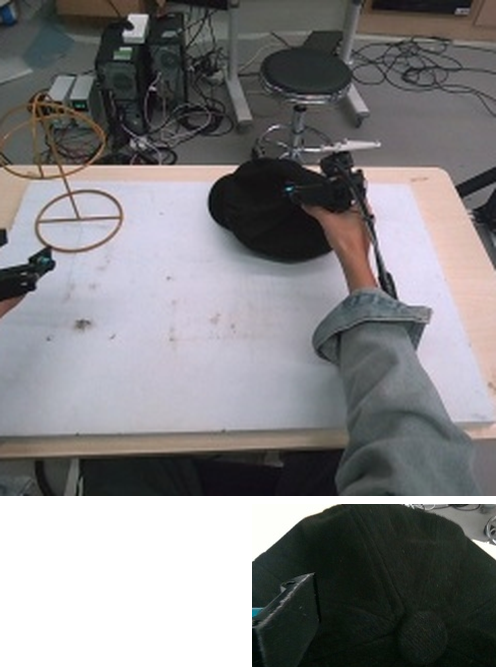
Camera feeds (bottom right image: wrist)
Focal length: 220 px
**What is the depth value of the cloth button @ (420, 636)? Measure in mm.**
79 mm

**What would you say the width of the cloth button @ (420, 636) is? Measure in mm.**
18 mm

